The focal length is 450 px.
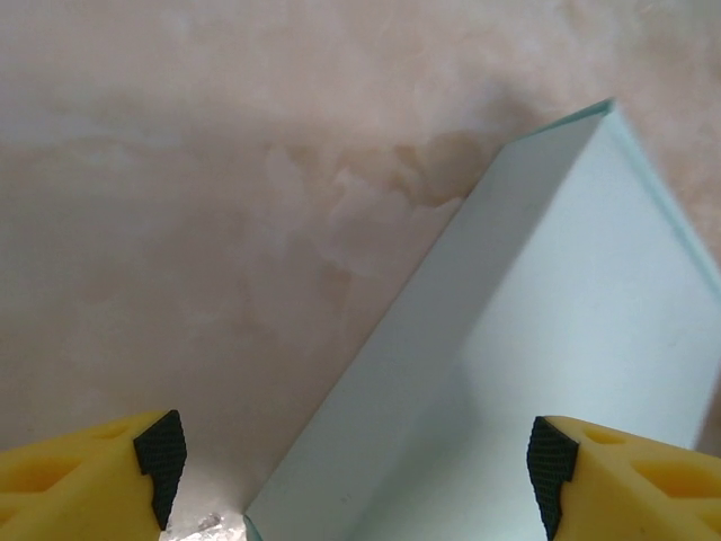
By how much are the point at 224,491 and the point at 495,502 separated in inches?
2.70

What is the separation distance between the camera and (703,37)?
0.240 m

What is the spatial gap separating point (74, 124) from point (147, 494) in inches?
3.27

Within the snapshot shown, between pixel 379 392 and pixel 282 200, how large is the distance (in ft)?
0.194

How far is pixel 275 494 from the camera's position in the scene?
11.4 cm

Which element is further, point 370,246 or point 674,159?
point 674,159

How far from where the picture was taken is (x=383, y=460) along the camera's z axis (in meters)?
0.095

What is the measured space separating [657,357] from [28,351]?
0.563ft

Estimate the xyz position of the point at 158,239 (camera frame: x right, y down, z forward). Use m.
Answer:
(-0.049, -0.009, 0.110)

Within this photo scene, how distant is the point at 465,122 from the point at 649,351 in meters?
0.096

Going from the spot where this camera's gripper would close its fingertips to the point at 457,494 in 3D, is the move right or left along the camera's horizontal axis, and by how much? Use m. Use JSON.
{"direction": "right", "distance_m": 0.023}

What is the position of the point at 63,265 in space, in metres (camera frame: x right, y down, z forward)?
(-0.066, -0.002, 0.101)

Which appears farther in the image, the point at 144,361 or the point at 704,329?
the point at 704,329

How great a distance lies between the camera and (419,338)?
117 mm

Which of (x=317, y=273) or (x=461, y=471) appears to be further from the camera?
(x=317, y=273)

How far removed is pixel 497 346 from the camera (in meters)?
0.107

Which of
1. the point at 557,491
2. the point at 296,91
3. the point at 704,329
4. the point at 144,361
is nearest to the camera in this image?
the point at 557,491

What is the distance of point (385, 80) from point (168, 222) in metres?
0.082

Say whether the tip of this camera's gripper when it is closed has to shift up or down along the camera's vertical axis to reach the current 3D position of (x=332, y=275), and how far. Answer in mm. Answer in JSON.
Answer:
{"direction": "up", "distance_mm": 34}

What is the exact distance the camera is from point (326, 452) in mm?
111

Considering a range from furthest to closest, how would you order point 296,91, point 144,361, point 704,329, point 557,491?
point 704,329 → point 296,91 → point 144,361 → point 557,491

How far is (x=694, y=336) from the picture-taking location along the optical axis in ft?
0.483

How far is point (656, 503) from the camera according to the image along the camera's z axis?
5.8cm

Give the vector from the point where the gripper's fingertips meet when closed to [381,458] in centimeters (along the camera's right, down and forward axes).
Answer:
(0.5, 0.6, 0.2)

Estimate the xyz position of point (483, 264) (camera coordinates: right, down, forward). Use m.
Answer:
(0.036, -0.003, 0.121)

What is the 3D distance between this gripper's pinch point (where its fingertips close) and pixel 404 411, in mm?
13

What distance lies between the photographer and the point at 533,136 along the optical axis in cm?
15.4
